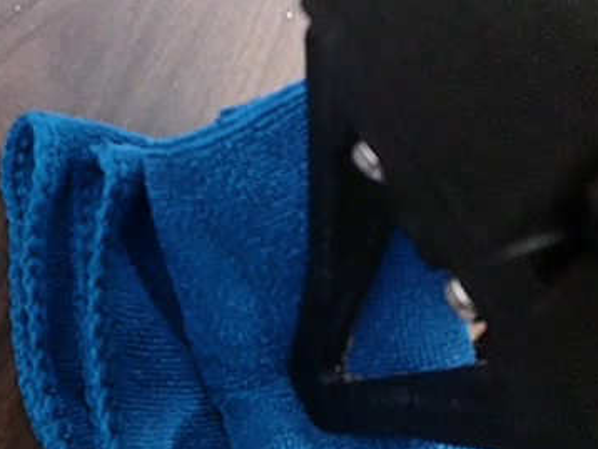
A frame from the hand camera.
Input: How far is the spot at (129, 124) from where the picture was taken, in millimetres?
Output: It's 139 millimetres away.
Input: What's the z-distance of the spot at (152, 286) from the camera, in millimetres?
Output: Close to 104 millimetres.
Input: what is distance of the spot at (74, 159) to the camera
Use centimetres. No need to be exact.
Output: Its depth is about 10 centimetres.
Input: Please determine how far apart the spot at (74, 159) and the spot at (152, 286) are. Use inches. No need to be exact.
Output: About 1 inch.
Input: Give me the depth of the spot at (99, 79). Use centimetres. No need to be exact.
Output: It's about 14 centimetres away.
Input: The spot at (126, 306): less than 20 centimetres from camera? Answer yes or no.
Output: Yes.
